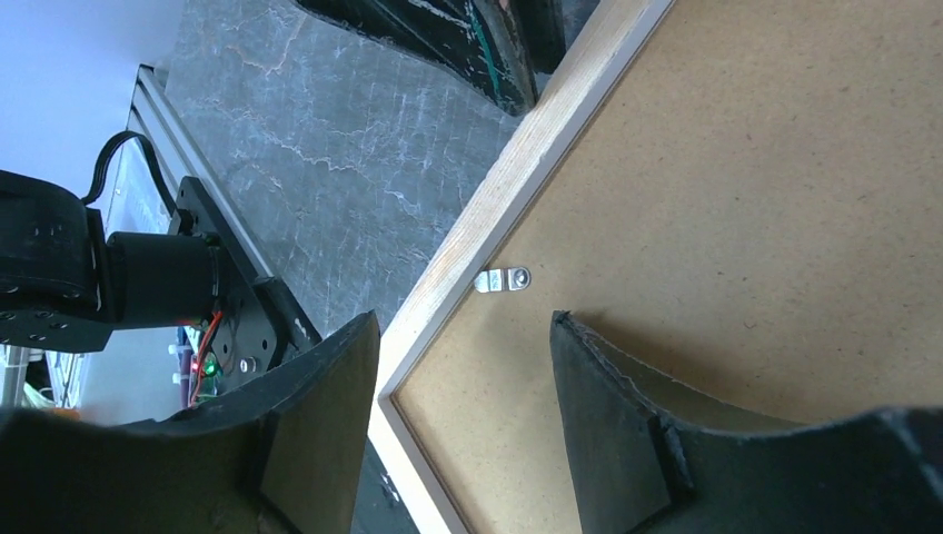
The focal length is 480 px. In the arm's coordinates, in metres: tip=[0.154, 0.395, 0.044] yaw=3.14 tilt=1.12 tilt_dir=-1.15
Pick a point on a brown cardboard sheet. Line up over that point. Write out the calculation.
Brown cardboard sheet: at (728, 233)
Spot straight below the gripper: (510, 320)
Error right in the picture ≈ 0.070 m
Error up in the picture ≈ 0.024 m
Picture right, in the arm's axes = (cos(yaw), sin(yaw)) = (cos(3.14), sin(3.14)) = (-1.000, 0.002)
Picture up, in the arm's axes = (-sin(yaw), cos(yaw)) = (-0.002, -1.000)
Move = error right × picture right + error up × picture up = 0.070 × (-1.000, 0.002) + 0.024 × (-0.002, -1.000) = (-0.070, -0.024) m
Target = tip + move = (0.154, 0.395) + (-0.070, -0.024) = (0.084, 0.371) m
Distance to move = √((-0.070)² + (-0.024)²) = 0.074 m
Lined up already (within 0.02 m)? 0.074 ≥ 0.02, so no
